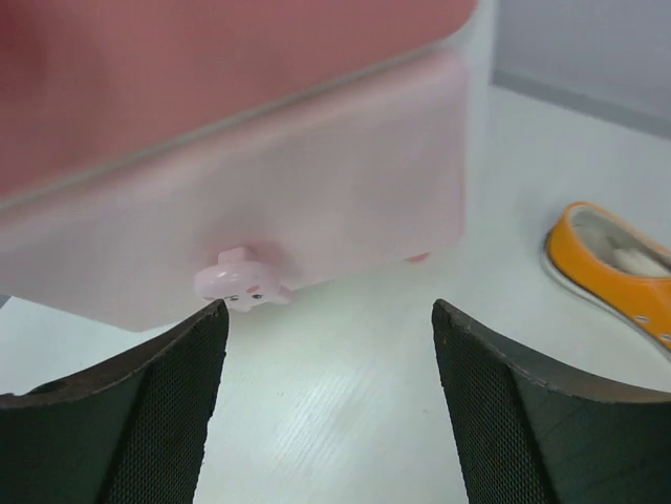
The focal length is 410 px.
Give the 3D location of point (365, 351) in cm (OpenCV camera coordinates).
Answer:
(3.1, 9.7, 40.7)

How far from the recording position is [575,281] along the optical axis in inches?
13.99

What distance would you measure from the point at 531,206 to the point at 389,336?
197 millimetres

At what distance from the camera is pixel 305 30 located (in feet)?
0.476

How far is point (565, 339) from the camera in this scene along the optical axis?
14.24 inches

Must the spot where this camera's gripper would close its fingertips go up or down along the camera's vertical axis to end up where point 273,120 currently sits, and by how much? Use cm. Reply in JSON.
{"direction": "up", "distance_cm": 8.1}

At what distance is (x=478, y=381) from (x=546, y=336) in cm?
31.0

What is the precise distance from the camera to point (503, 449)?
0.087 metres

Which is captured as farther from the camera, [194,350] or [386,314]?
[386,314]

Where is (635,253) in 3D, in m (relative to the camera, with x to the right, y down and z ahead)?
(0.242, 0.000, 0.324)

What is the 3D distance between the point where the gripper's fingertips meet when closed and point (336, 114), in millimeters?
89

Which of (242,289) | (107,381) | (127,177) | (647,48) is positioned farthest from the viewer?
(647,48)

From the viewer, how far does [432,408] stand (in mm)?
370

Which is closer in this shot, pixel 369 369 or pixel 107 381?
pixel 107 381

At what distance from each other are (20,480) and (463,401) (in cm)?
9.8

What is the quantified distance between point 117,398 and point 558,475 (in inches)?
3.04

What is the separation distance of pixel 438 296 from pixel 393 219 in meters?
0.163

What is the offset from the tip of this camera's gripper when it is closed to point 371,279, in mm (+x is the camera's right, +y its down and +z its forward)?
(42, 8, 285)

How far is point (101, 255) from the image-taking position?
0.815 feet

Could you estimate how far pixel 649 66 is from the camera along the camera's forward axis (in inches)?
15.51

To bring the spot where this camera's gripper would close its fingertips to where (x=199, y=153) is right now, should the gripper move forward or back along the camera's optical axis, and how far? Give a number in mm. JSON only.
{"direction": "forward", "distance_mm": 48}

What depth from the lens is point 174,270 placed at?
280 mm

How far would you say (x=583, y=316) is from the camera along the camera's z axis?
0.365 m

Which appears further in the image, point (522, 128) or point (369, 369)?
point (522, 128)

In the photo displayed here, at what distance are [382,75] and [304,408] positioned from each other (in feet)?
1.063

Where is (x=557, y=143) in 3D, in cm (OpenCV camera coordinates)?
(24.0, -11.7, 43.6)

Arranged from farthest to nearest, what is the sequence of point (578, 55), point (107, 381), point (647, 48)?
point (578, 55)
point (647, 48)
point (107, 381)
